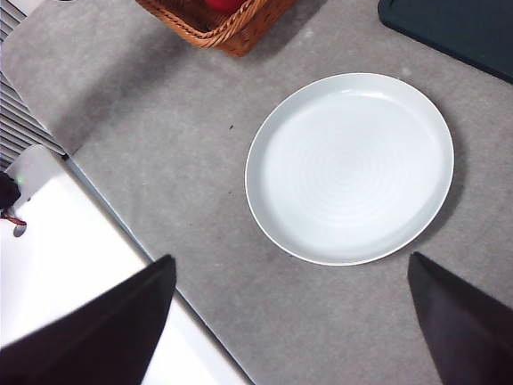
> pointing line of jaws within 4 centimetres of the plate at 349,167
No
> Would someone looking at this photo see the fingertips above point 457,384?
Yes
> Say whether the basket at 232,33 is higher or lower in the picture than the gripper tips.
Higher
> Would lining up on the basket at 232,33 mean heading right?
No
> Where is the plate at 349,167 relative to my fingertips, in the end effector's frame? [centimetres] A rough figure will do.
Right: 5 centimetres, down: 6 centimetres, forward: 24 centimetres
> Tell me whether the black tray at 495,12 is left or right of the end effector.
Right
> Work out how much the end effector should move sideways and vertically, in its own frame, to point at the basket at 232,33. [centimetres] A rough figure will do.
Left: 6 centimetres, up: 5 centimetres
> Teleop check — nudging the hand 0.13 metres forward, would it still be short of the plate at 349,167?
Yes
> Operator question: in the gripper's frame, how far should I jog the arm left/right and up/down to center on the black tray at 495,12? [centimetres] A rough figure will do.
Right: 19 centimetres, up: 7 centimetres
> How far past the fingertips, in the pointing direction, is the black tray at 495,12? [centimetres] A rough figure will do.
About 30 centimetres
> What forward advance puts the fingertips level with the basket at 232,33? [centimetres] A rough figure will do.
About 33 centimetres
